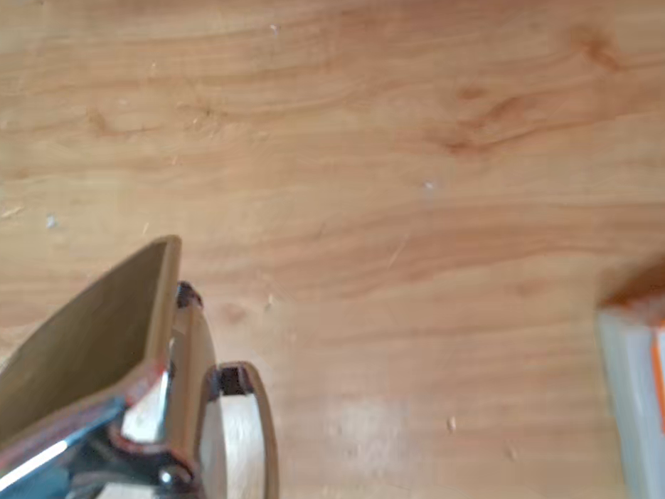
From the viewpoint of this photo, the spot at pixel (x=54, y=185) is 17.0 centimetres away.
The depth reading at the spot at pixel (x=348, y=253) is 18.7 centimetres.
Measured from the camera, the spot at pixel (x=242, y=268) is 18.4 centimetres away.
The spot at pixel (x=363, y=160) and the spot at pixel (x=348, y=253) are 3.1 centimetres apart.
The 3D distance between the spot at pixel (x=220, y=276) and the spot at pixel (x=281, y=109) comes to 6.1 centimetres.
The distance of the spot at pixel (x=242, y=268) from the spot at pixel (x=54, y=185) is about 7.9 centimetres.
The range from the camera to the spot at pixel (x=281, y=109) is 17.3 centimetres.
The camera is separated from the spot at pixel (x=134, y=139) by 17.0 centimetres.
